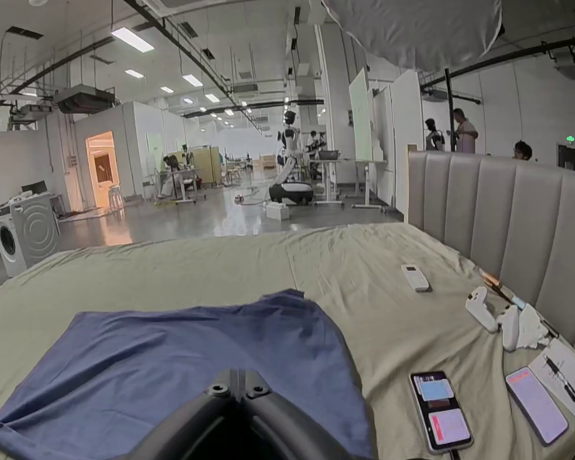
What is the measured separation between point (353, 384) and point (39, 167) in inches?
359.85

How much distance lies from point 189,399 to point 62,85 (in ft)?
30.574

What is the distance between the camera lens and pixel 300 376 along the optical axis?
0.370 metres

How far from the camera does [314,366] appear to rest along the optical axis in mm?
390

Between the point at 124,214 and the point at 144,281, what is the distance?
18.228 ft

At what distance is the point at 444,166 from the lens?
88.5 cm

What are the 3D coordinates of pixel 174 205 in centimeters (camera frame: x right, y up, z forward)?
(-248.3, 59.0, 548.5)

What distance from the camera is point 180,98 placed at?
7.112 metres

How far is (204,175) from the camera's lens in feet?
24.107

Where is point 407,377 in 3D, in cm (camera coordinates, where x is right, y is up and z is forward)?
(20.9, -23.3, 36.6)

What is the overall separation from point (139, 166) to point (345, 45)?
6.401 m

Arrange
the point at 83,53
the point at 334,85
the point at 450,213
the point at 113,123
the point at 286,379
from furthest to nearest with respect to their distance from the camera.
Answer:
the point at 113,123 > the point at 334,85 > the point at 83,53 > the point at 450,213 > the point at 286,379

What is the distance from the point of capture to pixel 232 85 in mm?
7555

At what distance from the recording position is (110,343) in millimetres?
432

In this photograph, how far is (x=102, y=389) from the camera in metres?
0.309

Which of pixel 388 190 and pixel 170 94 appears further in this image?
pixel 170 94

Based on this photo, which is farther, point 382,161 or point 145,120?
point 145,120

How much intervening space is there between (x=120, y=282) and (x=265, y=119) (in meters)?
7.649

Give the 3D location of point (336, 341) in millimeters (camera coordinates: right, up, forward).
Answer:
(94, -197, 445)

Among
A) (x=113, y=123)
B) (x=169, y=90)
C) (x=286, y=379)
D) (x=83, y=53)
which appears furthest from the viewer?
(x=169, y=90)

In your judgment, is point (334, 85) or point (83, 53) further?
point (334, 85)

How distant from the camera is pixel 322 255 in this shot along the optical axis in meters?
0.895

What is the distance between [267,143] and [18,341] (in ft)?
25.615
